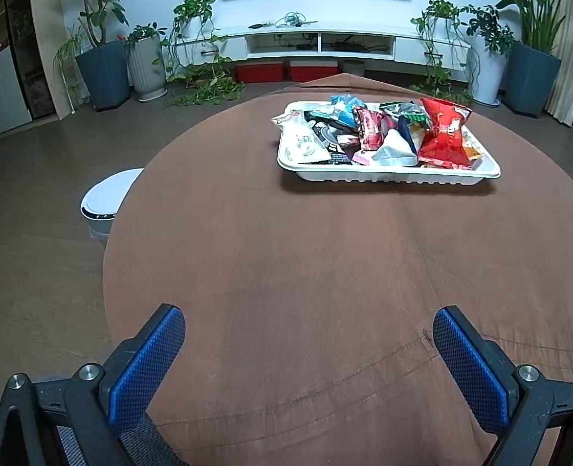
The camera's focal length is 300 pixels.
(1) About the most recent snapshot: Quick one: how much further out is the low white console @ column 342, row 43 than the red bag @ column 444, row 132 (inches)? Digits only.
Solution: 57.4
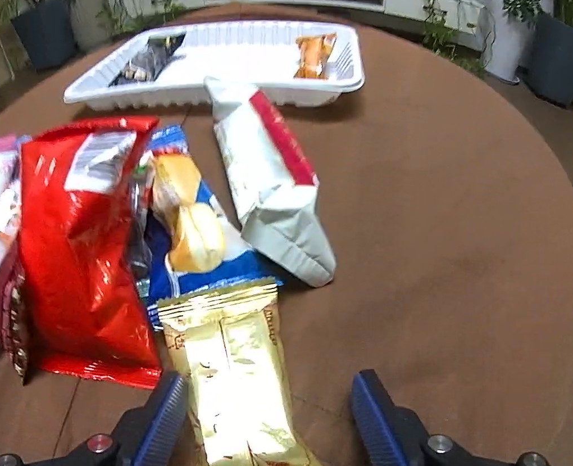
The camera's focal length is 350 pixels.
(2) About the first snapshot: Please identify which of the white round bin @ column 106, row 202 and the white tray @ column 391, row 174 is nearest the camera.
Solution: white tray
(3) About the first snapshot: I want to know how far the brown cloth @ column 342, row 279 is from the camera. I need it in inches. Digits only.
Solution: 9.6
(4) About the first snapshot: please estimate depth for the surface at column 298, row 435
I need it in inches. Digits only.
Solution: 6.4
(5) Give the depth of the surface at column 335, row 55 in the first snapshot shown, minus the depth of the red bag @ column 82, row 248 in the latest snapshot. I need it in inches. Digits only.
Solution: 63.0
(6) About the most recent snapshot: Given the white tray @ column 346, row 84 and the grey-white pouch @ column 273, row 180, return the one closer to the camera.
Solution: grey-white pouch
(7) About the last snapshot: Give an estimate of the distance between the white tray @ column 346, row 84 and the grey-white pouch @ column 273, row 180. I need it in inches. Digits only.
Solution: 4.7
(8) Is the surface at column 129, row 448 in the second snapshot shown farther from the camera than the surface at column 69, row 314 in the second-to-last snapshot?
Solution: No
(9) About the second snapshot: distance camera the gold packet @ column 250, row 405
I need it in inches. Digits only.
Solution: 4.3
